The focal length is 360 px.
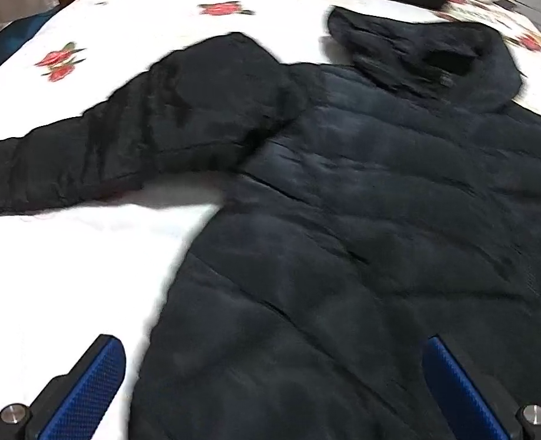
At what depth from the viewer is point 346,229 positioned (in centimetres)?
21.5

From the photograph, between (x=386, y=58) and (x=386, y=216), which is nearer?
(x=386, y=216)

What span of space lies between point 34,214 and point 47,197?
0.074 feet

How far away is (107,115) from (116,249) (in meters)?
0.11

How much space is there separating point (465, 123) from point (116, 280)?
355 millimetres

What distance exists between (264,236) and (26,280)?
171 mm

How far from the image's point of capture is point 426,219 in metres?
0.23

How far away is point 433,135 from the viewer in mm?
304

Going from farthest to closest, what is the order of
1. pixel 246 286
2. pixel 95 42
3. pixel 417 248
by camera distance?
pixel 95 42 > pixel 417 248 > pixel 246 286

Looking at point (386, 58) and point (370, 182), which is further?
point (386, 58)

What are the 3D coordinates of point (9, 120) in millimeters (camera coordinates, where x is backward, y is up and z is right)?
(-365, 131, -336)

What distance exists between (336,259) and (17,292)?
0.21 metres

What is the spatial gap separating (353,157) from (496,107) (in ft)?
0.76

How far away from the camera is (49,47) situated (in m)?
0.50

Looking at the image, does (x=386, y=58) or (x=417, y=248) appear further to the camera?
(x=386, y=58)

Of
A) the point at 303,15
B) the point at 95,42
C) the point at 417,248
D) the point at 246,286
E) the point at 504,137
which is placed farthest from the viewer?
the point at 303,15

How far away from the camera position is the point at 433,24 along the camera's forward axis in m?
0.45

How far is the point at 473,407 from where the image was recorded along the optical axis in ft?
0.23

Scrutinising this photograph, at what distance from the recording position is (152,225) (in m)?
0.26

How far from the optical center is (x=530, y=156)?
30.7 cm

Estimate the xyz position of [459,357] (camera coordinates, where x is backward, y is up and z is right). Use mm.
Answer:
(-86, -38, 53)

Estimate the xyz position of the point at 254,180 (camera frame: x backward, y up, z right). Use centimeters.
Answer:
(-24.2, 2.6, -1.1)

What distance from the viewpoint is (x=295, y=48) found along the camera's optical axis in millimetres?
469
